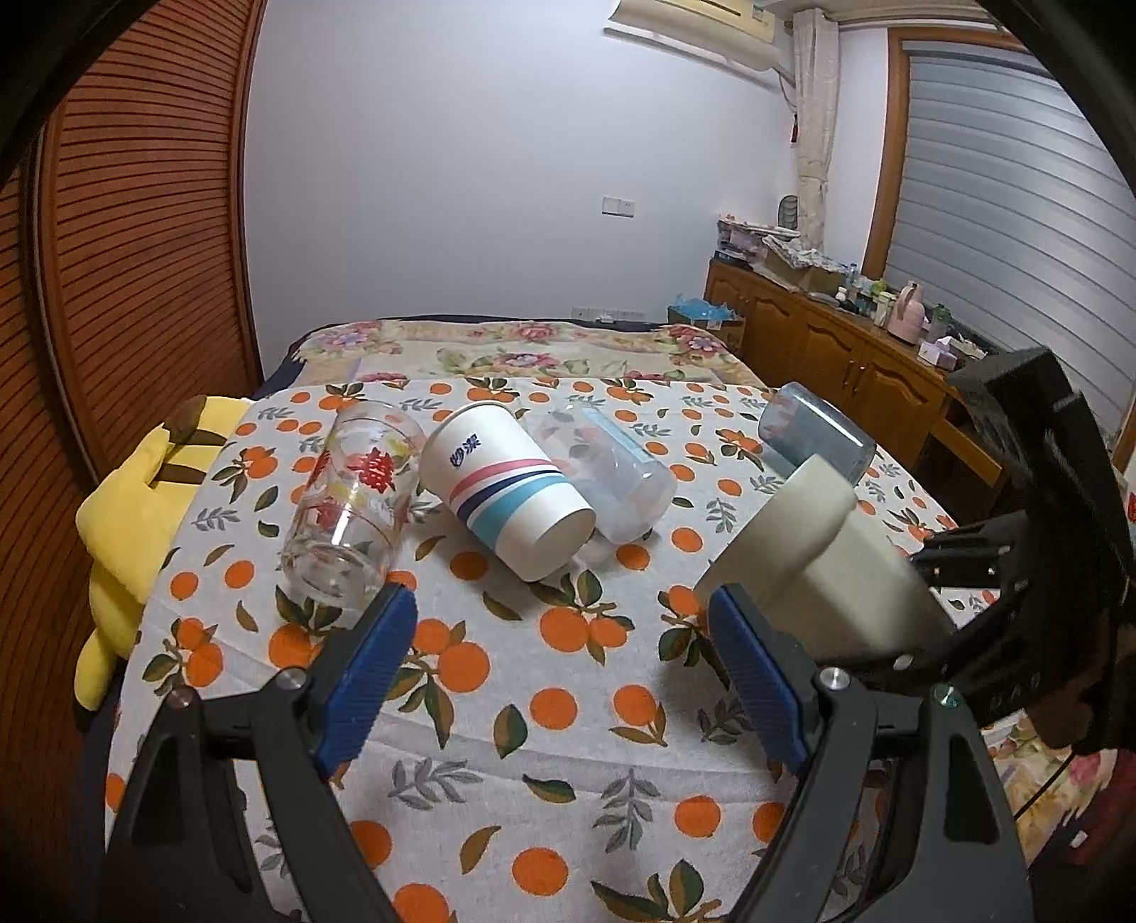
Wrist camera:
[request] Which sits in front relative to the camera, the striped paper cup @ (508, 490) or the orange-print tablecloth @ (498, 682)?
[reply] It looks like the orange-print tablecloth is nearer.
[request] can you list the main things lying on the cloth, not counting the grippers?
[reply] a printed glass, a striped paper cup, clear plastic cups and a whitish cup
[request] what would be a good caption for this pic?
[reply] robot grippers reach over a fruit-patterned cloth with several cups lying on it in a bedroom.
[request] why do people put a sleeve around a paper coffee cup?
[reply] it keeps the heat of the drink from burning their fingers.
[request] Looking at this picture, how long is the striped paper cup @ (508, 490)?
[reply] 100 millimeters.
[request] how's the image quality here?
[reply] it's mostly clear and evenly lit, with a wide-angle look and dark rounded corners.
